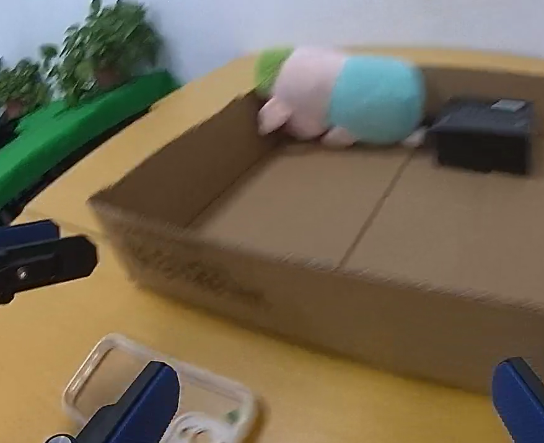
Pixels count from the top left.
How far does the camera sit from the shallow cardboard box located at column 395, row 309?
A. 9.9 cm
B. 40.0 cm
C. 25.1 cm
D. 15.8 cm
Answer: D
I need the depth offset of the surface at column 142, row 58 relative to the black box located at column 486, row 126, please.
A. 184.5 cm
B. 88.4 cm
C. 127.7 cm
Answer: B
Using depth, how far is the black box located at column 486, row 126 from the shallow cardboard box located at column 395, row 309?
A. 24.2 cm
B. 48.5 cm
Answer: A
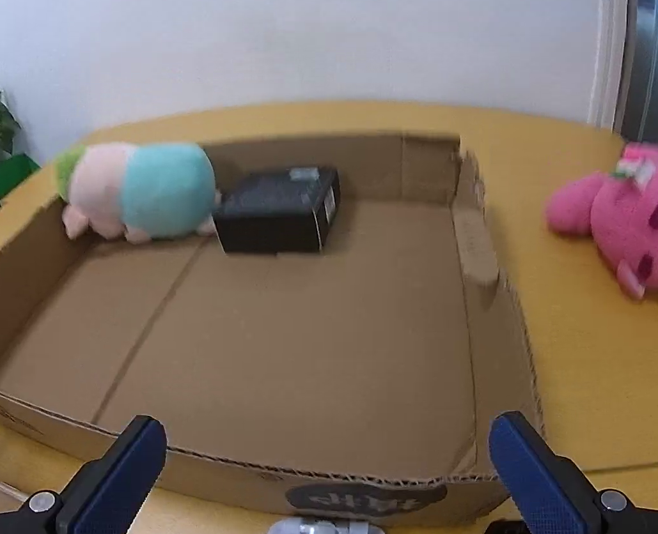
How far does the camera sit from the shallow cardboard box located at column 479, row 267?
A. 15.4 cm
B. 23.3 cm
Answer: B
I need the depth offset of the surface at column 327, row 121 relative to the black box located at column 281, row 210, please.
A. 56.7 cm
B. 87.9 cm
C. 136.2 cm
D. 36.6 cm
Answer: D
Using depth, how far is the pink plush located at column 639, row 216 from the black box located at column 281, row 210?
A. 32.2 cm
B. 10.3 cm
C. 56.9 cm
D. 18.2 cm
Answer: A
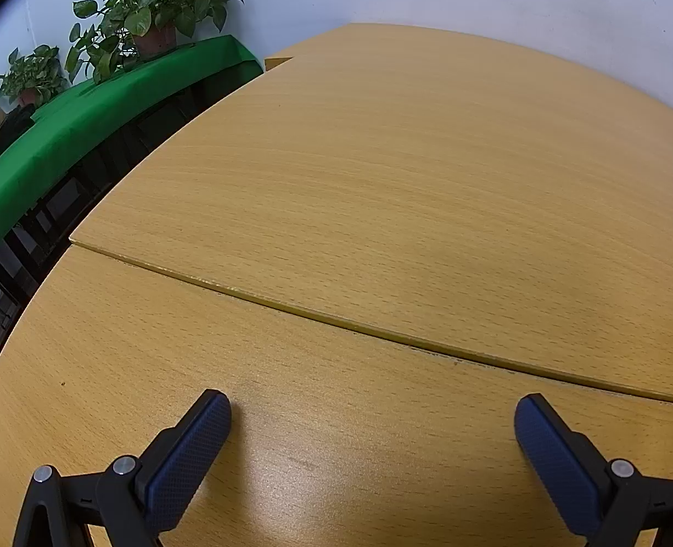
How far does the camera sit from the wooden tabletop located at column 424, row 200?
A. 16.9 cm
B. 9.9 cm
C. 5.8 cm
D. 29.0 cm
Answer: A
I need the depth offset of the surface at column 588, row 289 relative to the surface at column 523, row 518, please.
A. 10.0 cm
B. 5.1 cm
C. 2.6 cm
Answer: B
Using depth, how far is the surface at column 515, row 130 from the wooden tabletop located at column 424, row 200?
A. 138.7 cm
B. 63.8 cm
C. 29.3 cm
D. 13.5 cm
Answer: D
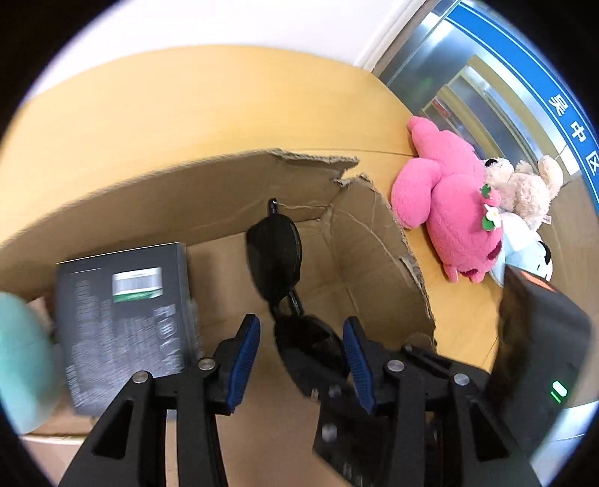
How far does the camera sit from the surface at column 229, row 267?
A. 17.6 cm
B. 8.2 cm
C. 37.4 cm
D. 3.9 cm
Answer: A
I need the depth offset of the surface at column 476, row 194 relative to the barcode label located at column 137, row 284, please.
A. 17.7 cm
B. 5.2 cm
C. 2.8 cm
D. 9.6 cm
Answer: D
Using depth, how far is the barcode label located at column 137, row 284 from the surface at column 311, row 414?
A. 7.5 cm
B. 15.8 cm
C. 3.5 cm
Answer: B
